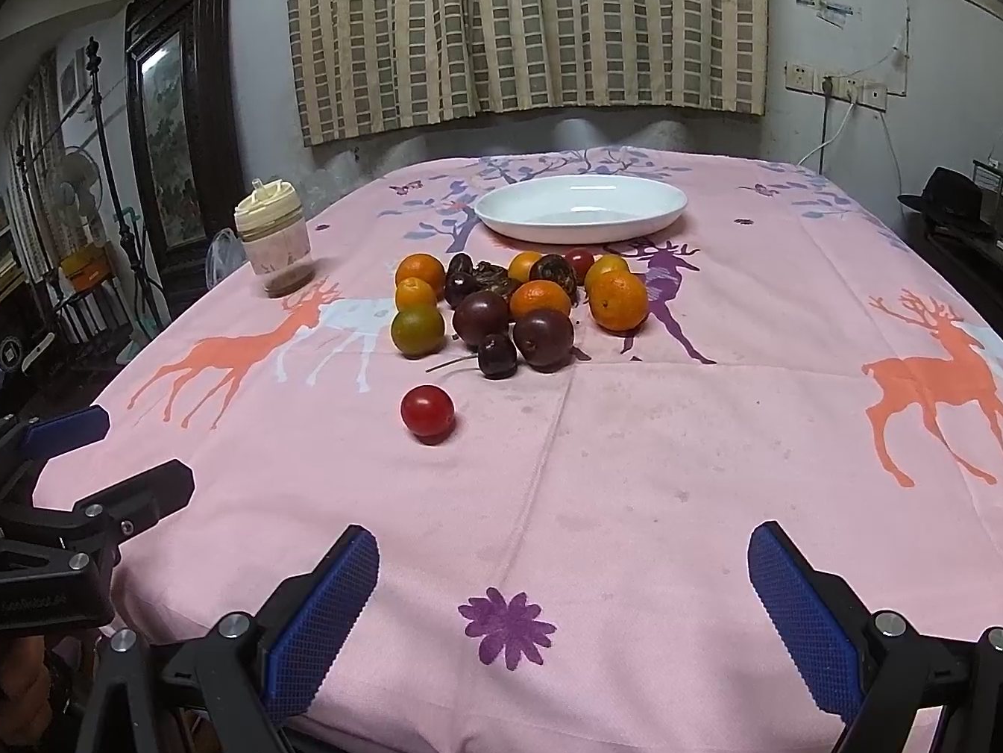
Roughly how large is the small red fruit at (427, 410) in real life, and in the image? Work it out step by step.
Real span ≈ 3.0 cm
Opposite edges: (427, 385), (427, 438)
Span in the image = 438 - 385 = 53 px
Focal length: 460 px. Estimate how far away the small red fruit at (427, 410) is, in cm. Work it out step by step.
Depth = focal length · real span / span in the image = 460 · 3.0 / 53 = 26.0 cm
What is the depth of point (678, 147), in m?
1.163
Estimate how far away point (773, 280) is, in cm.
38.2
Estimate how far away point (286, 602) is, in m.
0.071
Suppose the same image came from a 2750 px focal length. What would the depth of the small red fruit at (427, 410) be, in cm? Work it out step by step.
Depth = focal length · real span / span in the image = 2750 · 3.0 / 53 = 155.7 cm
